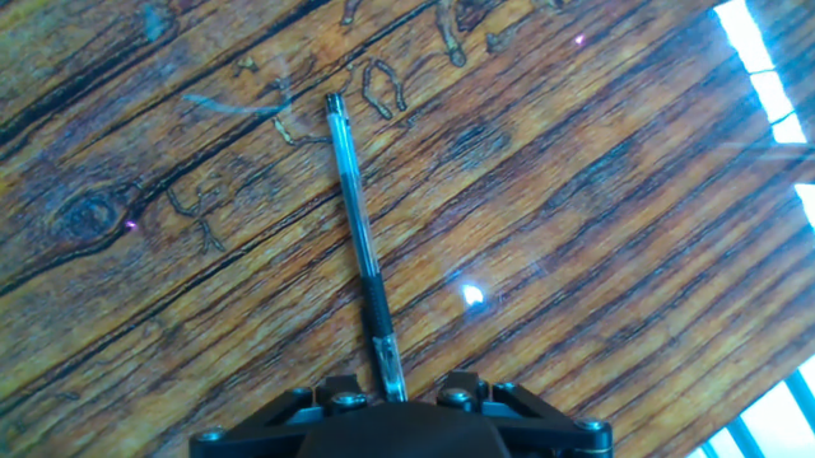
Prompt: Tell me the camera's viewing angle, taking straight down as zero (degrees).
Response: approximately 11°

